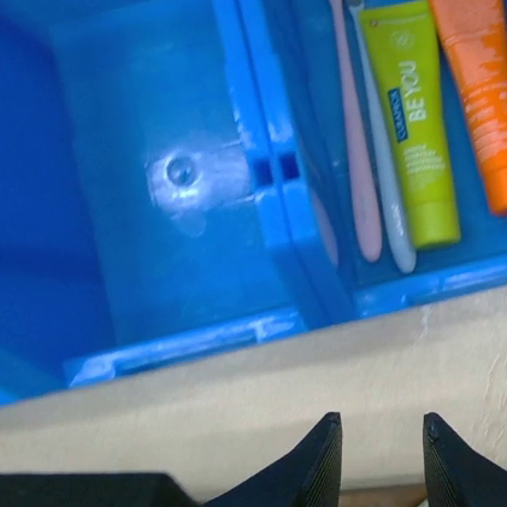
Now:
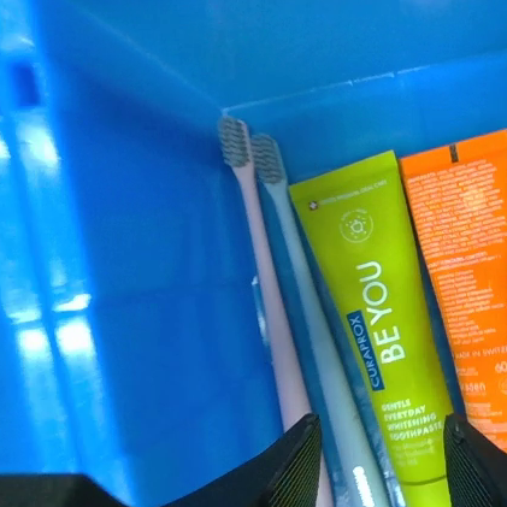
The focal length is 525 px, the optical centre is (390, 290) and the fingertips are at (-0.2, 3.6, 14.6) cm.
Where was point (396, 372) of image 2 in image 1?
[418, 127]
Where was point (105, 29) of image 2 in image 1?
out of view
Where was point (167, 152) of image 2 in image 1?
out of view
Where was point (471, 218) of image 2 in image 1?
[476, 12]
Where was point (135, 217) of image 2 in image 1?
out of view
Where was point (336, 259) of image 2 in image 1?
[385, 57]
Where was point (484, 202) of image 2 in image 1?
[484, 4]
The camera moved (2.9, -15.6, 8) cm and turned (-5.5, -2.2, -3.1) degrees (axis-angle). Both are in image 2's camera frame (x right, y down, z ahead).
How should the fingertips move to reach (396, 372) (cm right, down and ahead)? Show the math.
Match in image 1: (418, 127)
Lens distortion: small
With the camera's turn undone = (418, 127) rotated by (5.5, 2.2, 3.1) degrees = (450, 72)
Shift in y = 72 − 372 = -300 px
Pixels from centre = 72 − 290 = -218 px
Depth = (focal length × move down − pixels from centre × move ahead) ÷ shift = (525 × (-15.6) − (-218) × 8) ÷ (-300) = (-8190 − (-1744)) ÷ (-300) = -6446 ÷ (-300) = 21.5 cm
Right of the camera = (x − centre x) × depth ÷ focal length = (396 − 390) × 21.5 ÷ 525 = 0.2 cm
Down from the camera = (y − centre y) × depth ÷ focal length = (372 − 290) × 21.5 ÷ 525 = 3.4 cm
From the fingertips = (right, down, depth) − fingertips = (0.2, 3.4, 21.5) − (-0.2, 3.6, 14.6) = (0.4, -0.2, 6.9) cm
Is that point where the fingertips would close? no
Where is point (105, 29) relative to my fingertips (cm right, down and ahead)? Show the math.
Match in image 1: out of view, so can't triangulate
Depth ≈ 14.3 cm
Right of the camera ≈ -7.9 cm
Down from the camera ≈ -7.2 cm
From the fingertips = (right, down, depth) − fingertips = (-7.9, -7.2, 14.3) − (-0.2, 3.6, 14.6) = (-7.7, -10.8, -0.3) cm
Is that point where the fingertips would close? no
